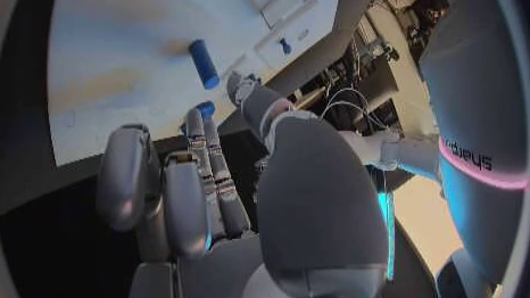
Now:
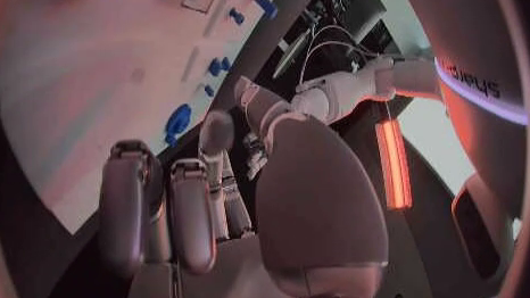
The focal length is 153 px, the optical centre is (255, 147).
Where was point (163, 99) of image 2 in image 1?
[200, 86]
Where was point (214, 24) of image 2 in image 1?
[266, 43]
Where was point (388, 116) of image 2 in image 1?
[384, 188]
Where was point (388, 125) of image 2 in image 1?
[383, 196]
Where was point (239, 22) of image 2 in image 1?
[286, 52]
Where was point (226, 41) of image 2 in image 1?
[267, 64]
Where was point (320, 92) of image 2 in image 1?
hidden
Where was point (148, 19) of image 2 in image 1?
[228, 4]
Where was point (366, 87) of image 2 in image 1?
[373, 152]
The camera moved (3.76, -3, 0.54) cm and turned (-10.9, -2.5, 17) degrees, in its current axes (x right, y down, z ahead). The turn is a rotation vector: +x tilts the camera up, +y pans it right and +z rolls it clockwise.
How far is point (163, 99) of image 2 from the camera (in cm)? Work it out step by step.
In image 1: (200, 86)
Lens distortion: too large to triangulate
Depth by eye ≈ 19.7 cm
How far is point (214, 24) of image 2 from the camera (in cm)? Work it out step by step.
In image 1: (266, 43)
Lens distortion: too large to triangulate
Depth by eye ≈ 18.1 cm
